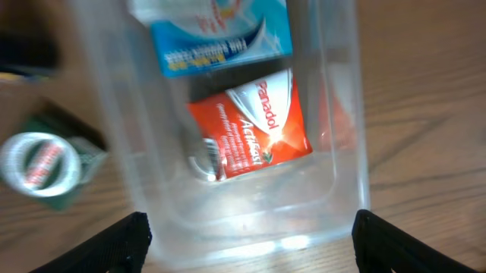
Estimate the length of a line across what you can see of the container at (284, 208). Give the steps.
Real span ~ 23.5 cm
Edges: (110, 135), (362, 117)
Span in the image = sqrt((362 - 110)**2 + (135 - 117)**2) = 253 px
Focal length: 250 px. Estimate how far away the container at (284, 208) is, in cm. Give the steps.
Depth = focal length * real span / span in the image = 250 * 23.5 / 253 = 23.2 cm
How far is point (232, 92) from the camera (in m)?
0.184
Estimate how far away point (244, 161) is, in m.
0.195
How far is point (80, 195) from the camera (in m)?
0.234
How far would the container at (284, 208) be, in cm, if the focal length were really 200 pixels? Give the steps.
Depth = focal length * real span / span in the image = 200 * 23.5 / 253 = 18.6 cm
